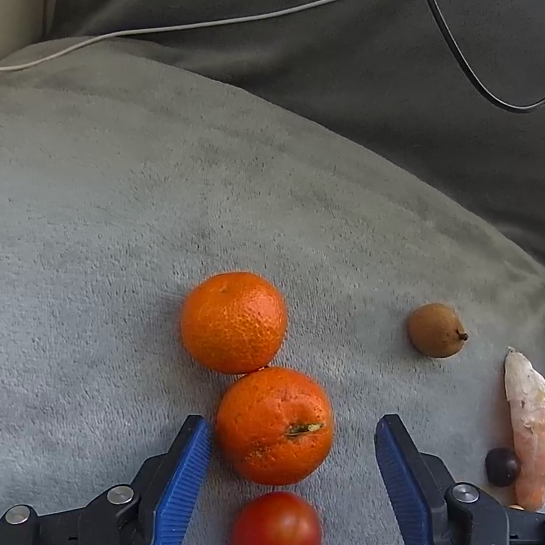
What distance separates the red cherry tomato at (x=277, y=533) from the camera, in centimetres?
10.7 centimetres from the camera.
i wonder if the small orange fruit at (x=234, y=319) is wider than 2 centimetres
yes
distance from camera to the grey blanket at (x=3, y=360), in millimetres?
It's about 100 millimetres away.
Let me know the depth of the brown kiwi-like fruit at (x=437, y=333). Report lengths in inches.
6.6 inches or so.
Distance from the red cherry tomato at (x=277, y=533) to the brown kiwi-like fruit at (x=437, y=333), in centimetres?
Around 11.5 centimetres.
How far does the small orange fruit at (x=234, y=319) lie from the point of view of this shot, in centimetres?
11.6 centimetres from the camera.
